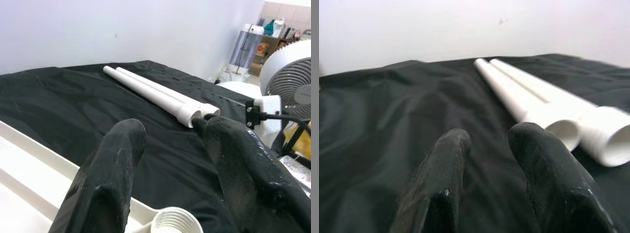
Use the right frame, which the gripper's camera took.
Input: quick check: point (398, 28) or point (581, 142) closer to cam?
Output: Point (581, 142)
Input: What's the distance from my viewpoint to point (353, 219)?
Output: 14.2 cm
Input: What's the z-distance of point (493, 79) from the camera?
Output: 33.4 cm
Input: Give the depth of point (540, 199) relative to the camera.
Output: 6.8 cm
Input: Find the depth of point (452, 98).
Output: 32.5 cm
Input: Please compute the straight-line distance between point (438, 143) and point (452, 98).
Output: 25.0 cm
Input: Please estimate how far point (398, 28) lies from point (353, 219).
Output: 45.5 cm
